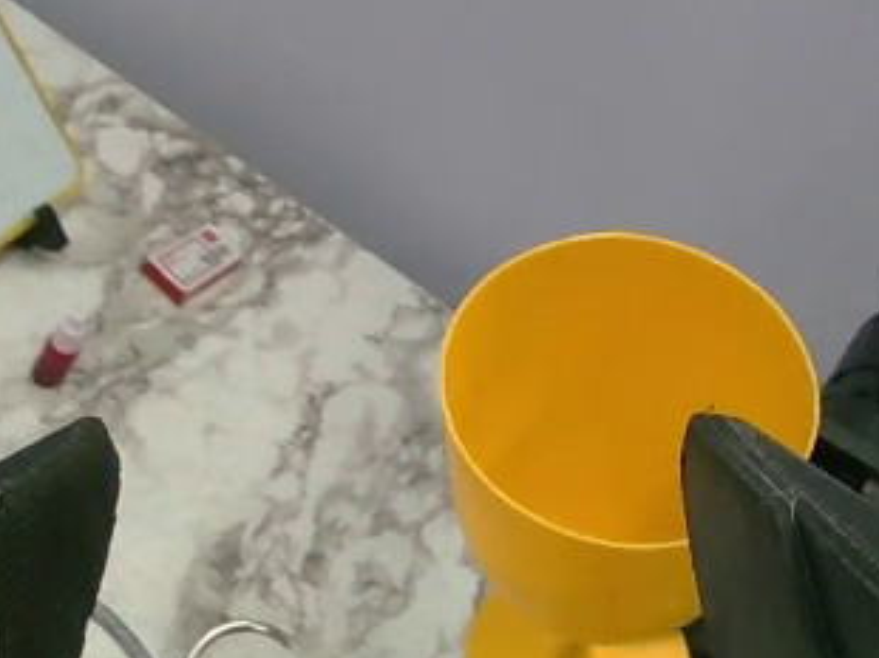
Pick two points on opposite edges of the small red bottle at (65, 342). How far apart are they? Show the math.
Actual size ≈ 4.9 cm
Edges: (40, 387), (79, 318)
Size in pixels = √((79 − 40)² + (387 − 318)²) = 79 px
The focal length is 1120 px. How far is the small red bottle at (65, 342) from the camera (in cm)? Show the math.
Distance from the camera = focal length × actual size / size in pixels = 1120 × 4.9 / 79 = 69.5 cm
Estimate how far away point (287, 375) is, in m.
0.78
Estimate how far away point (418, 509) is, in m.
0.76
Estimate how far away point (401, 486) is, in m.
0.77
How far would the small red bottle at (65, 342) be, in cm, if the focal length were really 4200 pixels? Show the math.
Distance from the camera = focal length × actual size / size in pixels = 4200 × 4.9 / 79 = 260.5 cm
